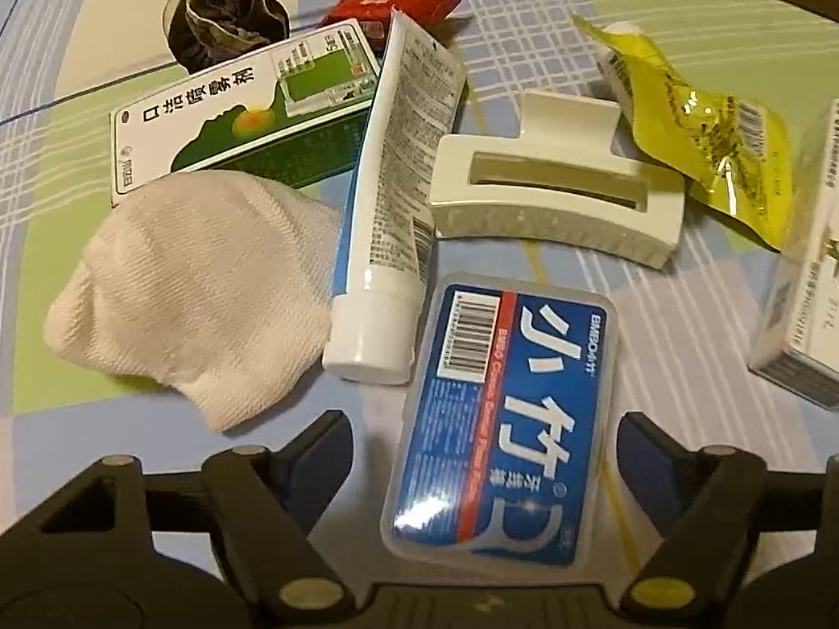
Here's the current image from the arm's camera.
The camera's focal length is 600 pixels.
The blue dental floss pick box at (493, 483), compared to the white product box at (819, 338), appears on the left side in the image.
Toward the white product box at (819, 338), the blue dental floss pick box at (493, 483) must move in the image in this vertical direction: up.
